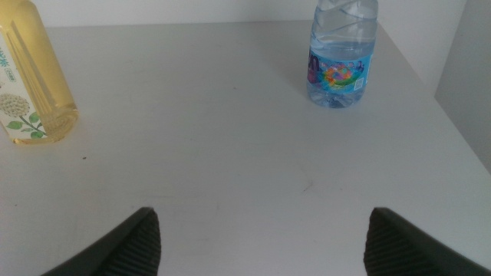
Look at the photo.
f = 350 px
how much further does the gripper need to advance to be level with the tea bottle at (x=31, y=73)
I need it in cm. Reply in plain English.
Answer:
The remaining forward travel before the fingers are even with the tea bottle at (x=31, y=73) is 22cm.
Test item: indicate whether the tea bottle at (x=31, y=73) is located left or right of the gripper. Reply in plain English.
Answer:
Aligning the TCP with the tea bottle at (x=31, y=73) requires a shift to the left.
